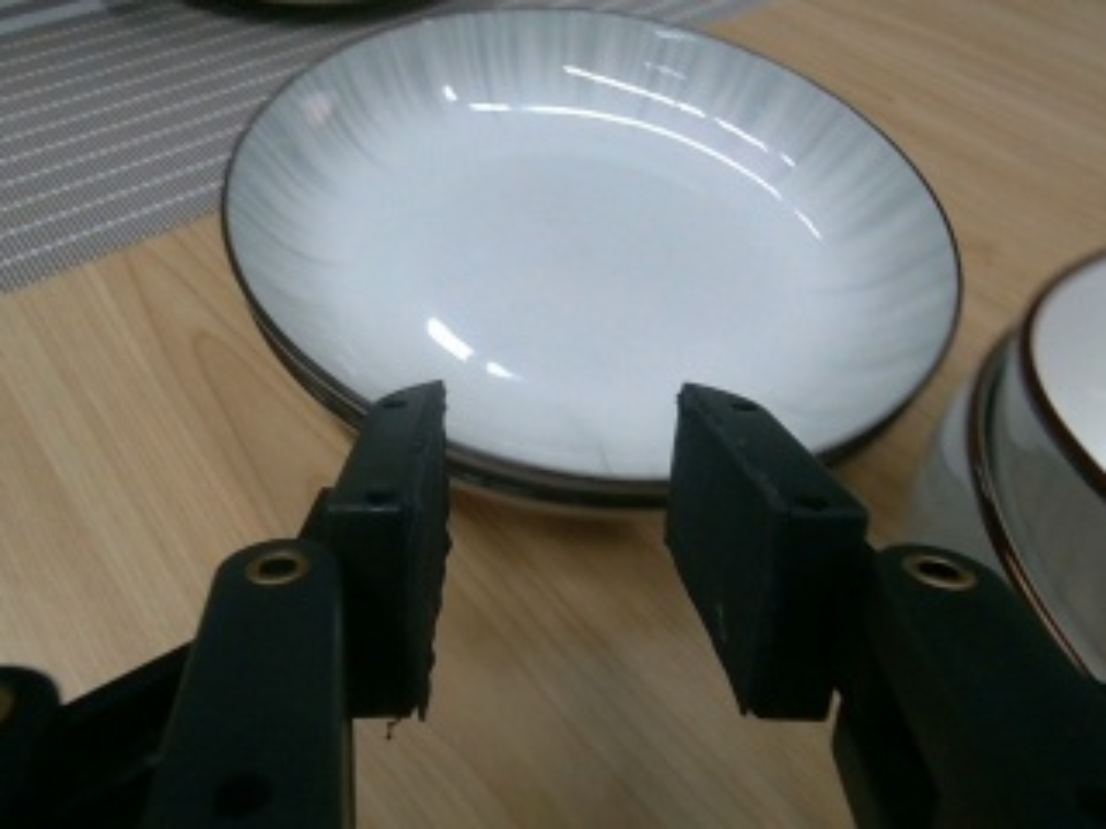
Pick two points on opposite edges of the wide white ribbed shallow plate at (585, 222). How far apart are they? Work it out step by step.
Physical size ≈ 16.9 cm
Edge pixels: (229, 259), (955, 259)
Size in pixels = 955 - 229 = 726 px
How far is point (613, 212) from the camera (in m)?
0.232
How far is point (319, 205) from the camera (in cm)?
20.5
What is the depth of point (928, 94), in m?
0.310
